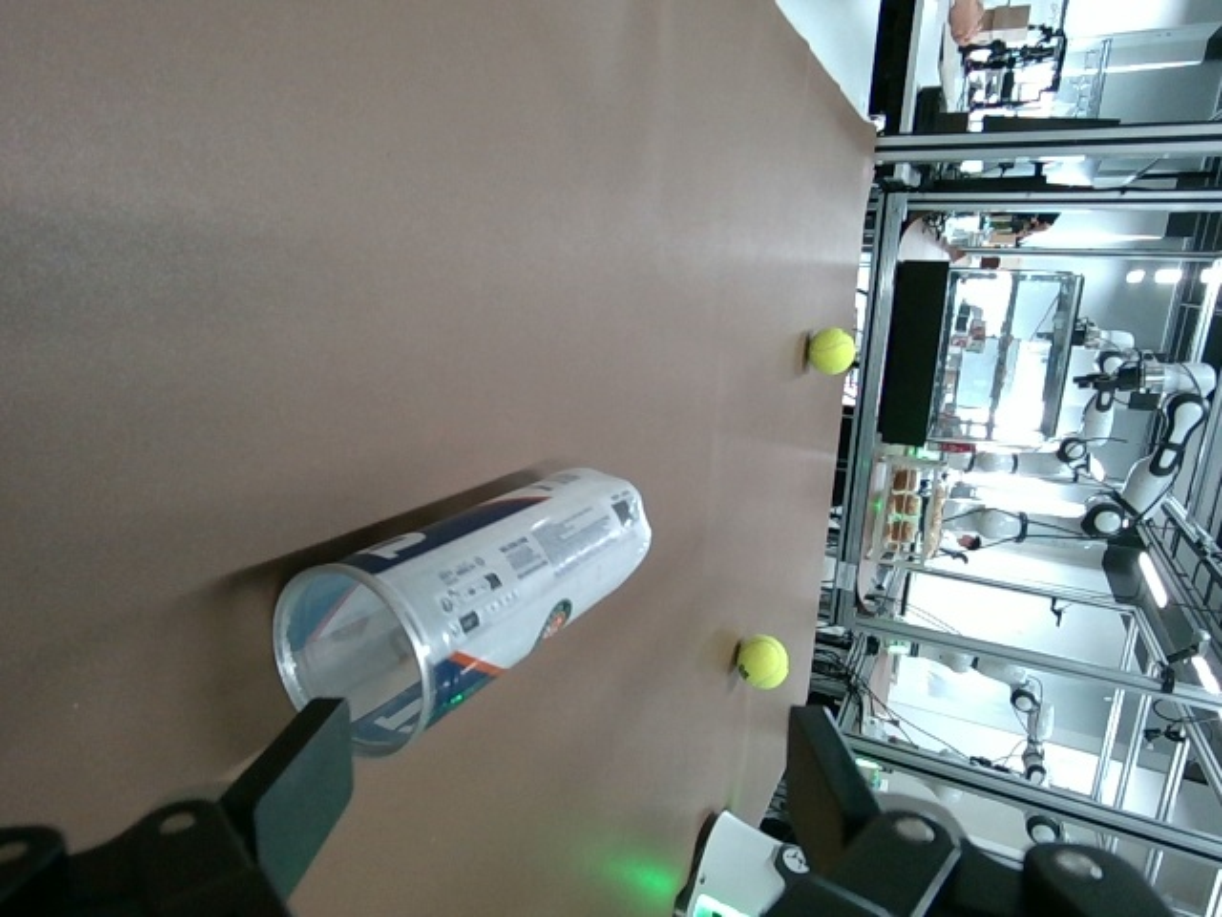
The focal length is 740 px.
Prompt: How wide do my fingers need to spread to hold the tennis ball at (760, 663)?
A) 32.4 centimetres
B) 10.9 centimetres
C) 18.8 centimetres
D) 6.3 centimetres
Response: D)

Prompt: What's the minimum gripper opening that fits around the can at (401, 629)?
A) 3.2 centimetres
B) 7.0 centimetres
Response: B)

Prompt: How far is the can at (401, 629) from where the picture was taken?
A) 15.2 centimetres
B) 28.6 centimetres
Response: B)

